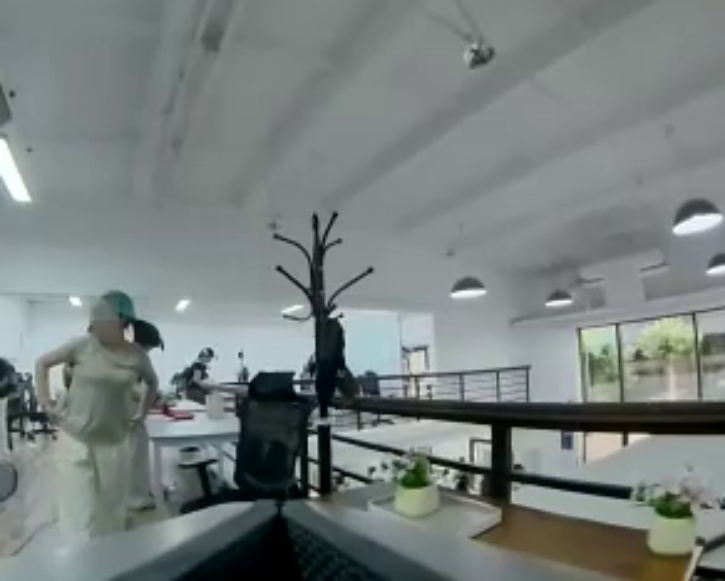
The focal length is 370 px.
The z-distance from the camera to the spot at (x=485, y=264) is 6.77 meters.
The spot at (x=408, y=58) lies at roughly 2.97 meters from the camera.
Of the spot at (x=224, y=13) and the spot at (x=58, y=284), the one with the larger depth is the spot at (x=58, y=284).
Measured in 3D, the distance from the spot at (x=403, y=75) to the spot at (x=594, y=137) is 2.42 meters.
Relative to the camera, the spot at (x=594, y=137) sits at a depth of 4.01 meters.
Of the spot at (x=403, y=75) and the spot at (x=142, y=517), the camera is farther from the spot at (x=403, y=75).
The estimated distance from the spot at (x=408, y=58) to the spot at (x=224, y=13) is 1.55 meters.
